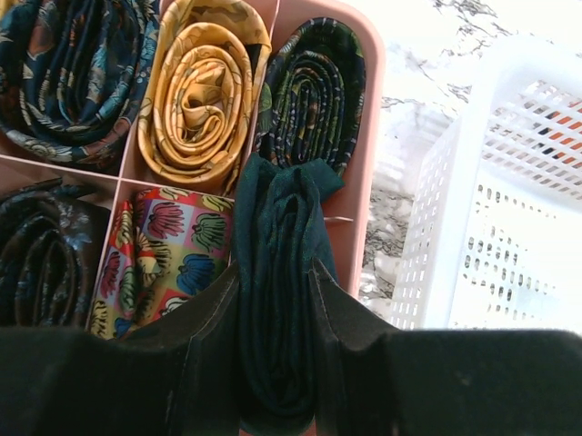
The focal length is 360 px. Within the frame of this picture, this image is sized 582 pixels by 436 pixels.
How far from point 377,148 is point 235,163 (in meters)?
0.136

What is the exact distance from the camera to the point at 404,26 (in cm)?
30.7

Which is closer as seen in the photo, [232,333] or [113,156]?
[232,333]

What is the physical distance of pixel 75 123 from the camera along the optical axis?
17.2cm

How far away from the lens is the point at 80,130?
0.170 meters

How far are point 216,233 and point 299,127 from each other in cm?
9.3

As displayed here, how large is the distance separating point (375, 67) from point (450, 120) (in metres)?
0.145

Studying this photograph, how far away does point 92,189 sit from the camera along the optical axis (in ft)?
0.599

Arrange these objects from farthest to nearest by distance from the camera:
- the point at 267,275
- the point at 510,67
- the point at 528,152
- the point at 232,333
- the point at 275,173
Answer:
the point at 528,152, the point at 510,67, the point at 275,173, the point at 267,275, the point at 232,333

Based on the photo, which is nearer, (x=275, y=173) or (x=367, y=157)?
(x=275, y=173)

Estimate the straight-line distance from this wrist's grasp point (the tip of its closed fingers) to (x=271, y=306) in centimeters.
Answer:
2.8

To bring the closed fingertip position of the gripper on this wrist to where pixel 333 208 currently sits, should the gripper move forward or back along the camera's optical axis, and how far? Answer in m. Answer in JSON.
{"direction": "forward", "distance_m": 0.054}

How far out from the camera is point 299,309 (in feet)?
0.402

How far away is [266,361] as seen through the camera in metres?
0.114

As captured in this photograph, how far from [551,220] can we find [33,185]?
396 mm

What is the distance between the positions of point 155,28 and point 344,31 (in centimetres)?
10.1

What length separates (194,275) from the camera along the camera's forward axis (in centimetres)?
16.5

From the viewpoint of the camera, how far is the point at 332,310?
0.090 m

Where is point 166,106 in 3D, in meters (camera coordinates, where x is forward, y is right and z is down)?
(0.197, -0.070, -0.064)

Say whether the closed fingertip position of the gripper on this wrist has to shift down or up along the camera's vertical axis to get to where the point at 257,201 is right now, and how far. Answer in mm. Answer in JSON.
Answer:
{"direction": "up", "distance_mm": 27}

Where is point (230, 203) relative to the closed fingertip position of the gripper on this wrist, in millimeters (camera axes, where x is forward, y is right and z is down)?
(30, -25, -28)

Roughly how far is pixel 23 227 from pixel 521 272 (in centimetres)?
36.1

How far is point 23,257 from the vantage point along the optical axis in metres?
0.175

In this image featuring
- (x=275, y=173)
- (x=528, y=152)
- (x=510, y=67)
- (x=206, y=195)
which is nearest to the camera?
(x=275, y=173)

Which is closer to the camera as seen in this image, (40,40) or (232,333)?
(232,333)

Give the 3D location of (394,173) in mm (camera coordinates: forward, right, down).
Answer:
(289, 82, -40)

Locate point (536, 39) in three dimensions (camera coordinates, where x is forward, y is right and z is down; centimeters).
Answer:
(20.0, 13.8, -10.4)
